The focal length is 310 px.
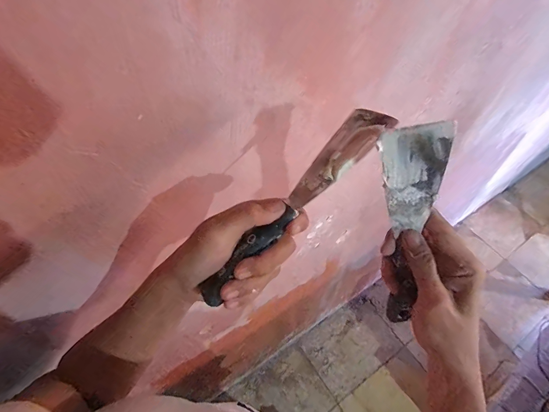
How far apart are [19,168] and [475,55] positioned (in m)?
0.59

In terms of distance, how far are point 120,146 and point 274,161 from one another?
0.17 meters

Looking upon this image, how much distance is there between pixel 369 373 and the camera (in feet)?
4.40

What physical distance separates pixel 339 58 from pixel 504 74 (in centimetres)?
50.9

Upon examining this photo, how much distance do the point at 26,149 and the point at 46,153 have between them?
1.1 cm

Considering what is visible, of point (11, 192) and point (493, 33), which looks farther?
point (493, 33)

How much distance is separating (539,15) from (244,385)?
4.824 feet

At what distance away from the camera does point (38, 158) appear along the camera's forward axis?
0.719ft

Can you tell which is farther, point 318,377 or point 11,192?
point 318,377

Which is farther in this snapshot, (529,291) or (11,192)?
(529,291)

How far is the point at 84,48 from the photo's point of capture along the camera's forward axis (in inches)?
7.48

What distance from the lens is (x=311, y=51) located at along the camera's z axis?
284 mm

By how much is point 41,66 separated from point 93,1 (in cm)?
4.9

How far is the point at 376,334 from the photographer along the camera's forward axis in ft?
4.65

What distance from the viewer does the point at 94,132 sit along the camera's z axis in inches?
8.81

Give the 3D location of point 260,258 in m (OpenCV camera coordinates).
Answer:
(-0.010, 0.040, 0.237)

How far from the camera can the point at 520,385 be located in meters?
1.01

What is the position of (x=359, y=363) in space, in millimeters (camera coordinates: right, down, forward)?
(385, 704, 1364)

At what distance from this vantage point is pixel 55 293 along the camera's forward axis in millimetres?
319

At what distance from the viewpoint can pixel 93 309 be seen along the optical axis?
0.39 m

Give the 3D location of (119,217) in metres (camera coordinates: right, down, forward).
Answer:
(-0.141, 0.010, 0.293)

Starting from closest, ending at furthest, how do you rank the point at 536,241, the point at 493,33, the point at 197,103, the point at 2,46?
1. the point at 2,46
2. the point at 197,103
3. the point at 493,33
4. the point at 536,241

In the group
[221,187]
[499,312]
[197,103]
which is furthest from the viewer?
[499,312]
